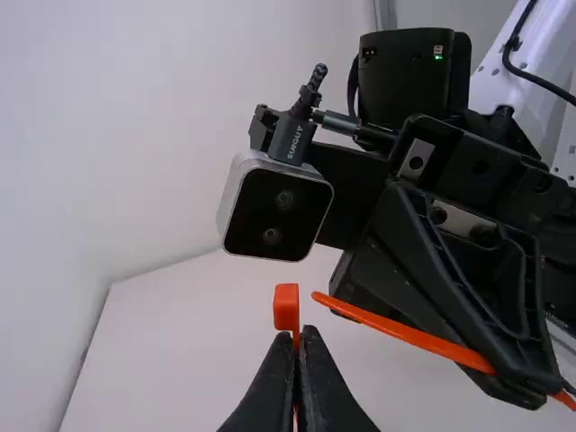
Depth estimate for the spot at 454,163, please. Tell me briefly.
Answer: Looking through the camera, the spot at 454,163 is about 0.154 m away.
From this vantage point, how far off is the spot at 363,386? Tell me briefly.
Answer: The spot at 363,386 lies at roughly 0.462 m from the camera.
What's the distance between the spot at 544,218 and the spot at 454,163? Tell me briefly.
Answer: The estimated distance from the spot at 454,163 to the spot at 544,218 is 0.043 m.
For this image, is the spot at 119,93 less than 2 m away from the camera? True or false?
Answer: True
